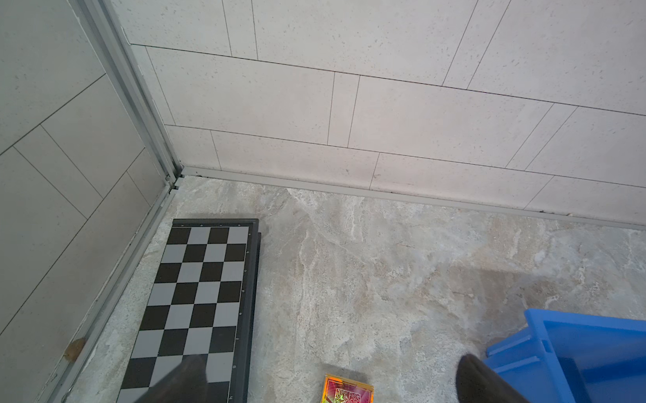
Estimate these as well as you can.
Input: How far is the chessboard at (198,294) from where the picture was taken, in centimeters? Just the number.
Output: 33.5
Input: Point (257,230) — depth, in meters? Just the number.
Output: 0.395
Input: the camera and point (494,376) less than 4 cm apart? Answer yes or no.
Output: no
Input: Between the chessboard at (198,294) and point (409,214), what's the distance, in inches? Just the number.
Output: 14.0
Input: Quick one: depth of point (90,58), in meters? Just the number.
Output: 0.357
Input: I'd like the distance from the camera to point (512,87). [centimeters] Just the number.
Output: 35.2
